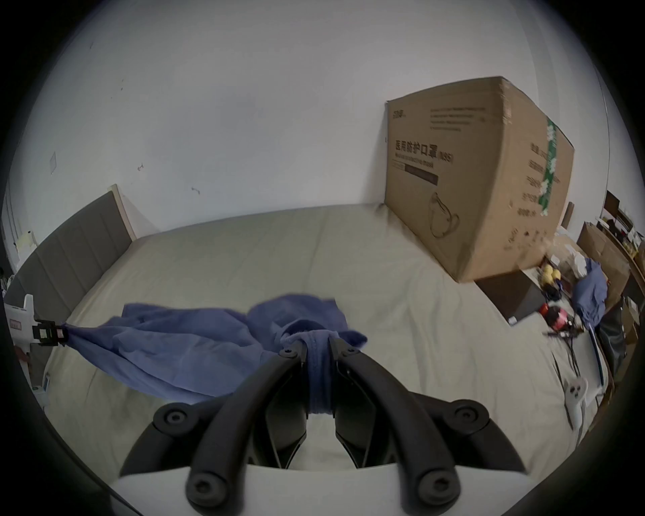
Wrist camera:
Input: Tell me the distance from the viewpoint to the spot at pixel <318, 303>. (Unit: inches) Number only.
Output: 14.8
Input: What's the distance to the spot at pixel <430, 117> from the camera position in inches? Number only.
Output: 15.7
Input: I want to know how far the spot at pixel <377, 98> is from the camera. (Unit: inches) Number only.
Output: 24.2
Input: I'm checking: the spot at pixel <173, 239> further than 70 in from the camera? True or false?
Output: False
Input: What's the distance between the spot at pixel <173, 239> and the spot at pixel <312, 174> in inches? Number only.
Output: 28.3
Input: From the camera's point of view, which is nearer: the spot at pixel <345, 95> or the spot at pixel <158, 208>?
Output: spot at pixel <345, 95>
Input: Tell me the distance from the camera to the spot at pixel <312, 174>. (Unit: inches) Number only.
Output: 31.7
